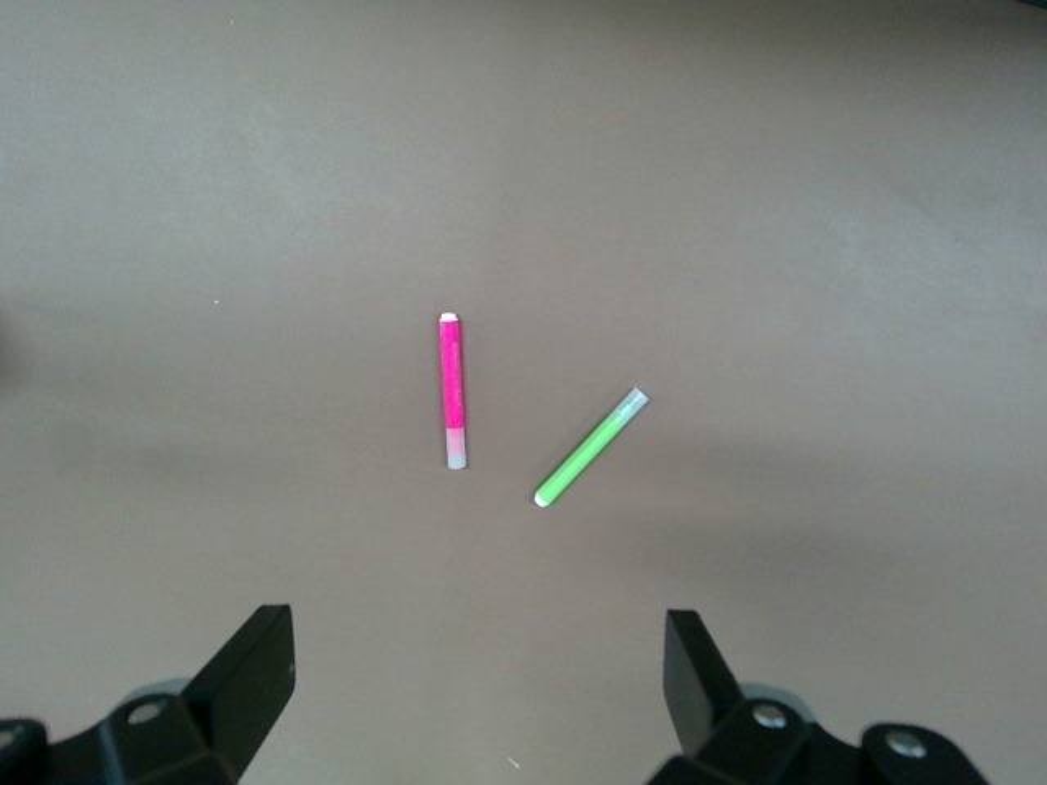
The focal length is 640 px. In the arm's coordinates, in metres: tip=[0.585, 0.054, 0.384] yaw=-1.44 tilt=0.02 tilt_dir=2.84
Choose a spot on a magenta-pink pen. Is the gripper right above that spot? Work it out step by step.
Magenta-pink pen: pixel (449, 319)
Going straight down, the gripper lands at: (515, 402)
Error right in the picture ~ -0.054 m
Error up in the picture ~ 0.072 m
Picture right, in the arm's axes = (cos(yaw), sin(yaw)) = (cos(-1.44), sin(-1.44)) = (0.130, -0.991)
Picture up, in the arm's axes = (-sin(yaw), cos(yaw)) = (0.991, 0.130)
Move = error right * picture right + error up * picture up = -0.054 * (0.130, -0.991) + 0.072 * (0.991, 0.130) = (0.064, 0.063) m
Goal = tip + move = (0.585, 0.054) + (0.064, 0.063) = (0.649, 0.117) m
Distance to move = sqrt(0.064**2 + 0.063**2) = 0.090 m
Lined up (within 0.02 m)? 0.090 >= 0.02, so no
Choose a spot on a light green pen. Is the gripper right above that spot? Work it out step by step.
Light green pen: pixel (609, 429)
Going straight down, the gripper lands at: (515, 402)
Error right in the picture ~ 0.080 m
Error up in the picture ~ -0.023 m
Picture right, in the arm's axes = (cos(yaw), sin(yaw)) = (cos(-1.44), sin(-1.44)) = (0.130, -0.991)
Picture up, in the arm's axes = (-sin(yaw), cos(yaw)) = (0.991, 0.130)
Move = error right * picture right + error up * picture up = 0.080 * (0.130, -0.991) + (-0.023) * (0.991, 0.130) = (-0.012, -0.082) m
Goal = tip + move = (0.585, 0.054) + (-0.012, -0.082) = (0.573, -0.028) m
Distance to move = sqrt((-0.012)**2 + (-0.082)**2) = 0.083 m
Lined up (within 0.02 m)? 0.083 >= 0.02, so no
